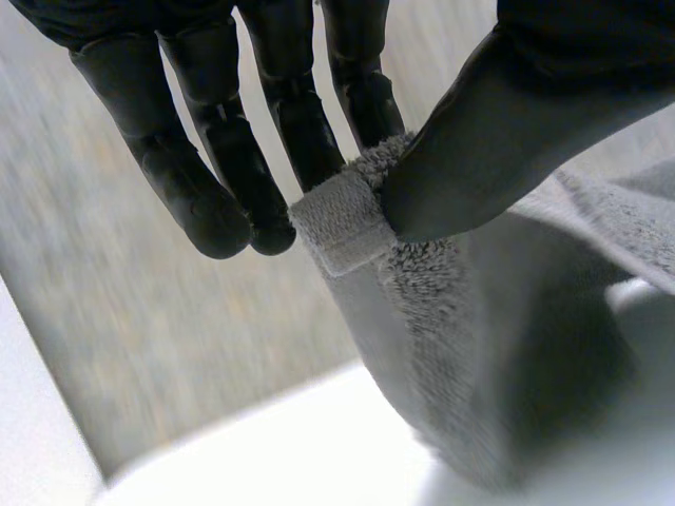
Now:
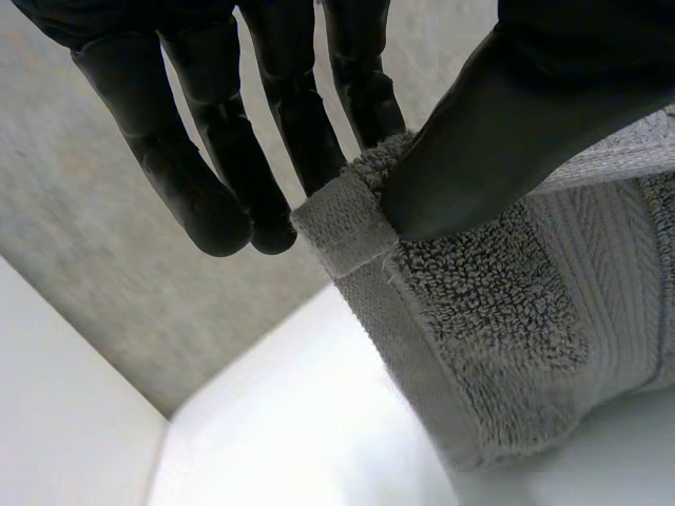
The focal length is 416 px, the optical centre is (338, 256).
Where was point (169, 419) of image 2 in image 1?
[106, 479]
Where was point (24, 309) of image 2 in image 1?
out of view
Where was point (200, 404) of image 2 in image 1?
[150, 477]
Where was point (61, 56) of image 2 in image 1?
hidden
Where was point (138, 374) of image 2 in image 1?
[91, 413]
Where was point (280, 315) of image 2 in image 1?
[280, 388]
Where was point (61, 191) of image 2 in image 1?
[74, 175]
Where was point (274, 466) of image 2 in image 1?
out of view
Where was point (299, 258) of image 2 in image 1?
[321, 326]
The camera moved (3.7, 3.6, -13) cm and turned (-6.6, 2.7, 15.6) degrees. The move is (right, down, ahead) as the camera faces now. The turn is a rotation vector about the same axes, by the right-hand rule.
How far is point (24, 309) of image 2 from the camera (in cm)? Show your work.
Match in image 1: out of view, so can't triangulate
Depth ≈ 60.4 cm
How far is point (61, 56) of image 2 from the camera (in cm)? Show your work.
Match in image 1: hidden, so can't triangulate
Depth ≈ 61.8 cm
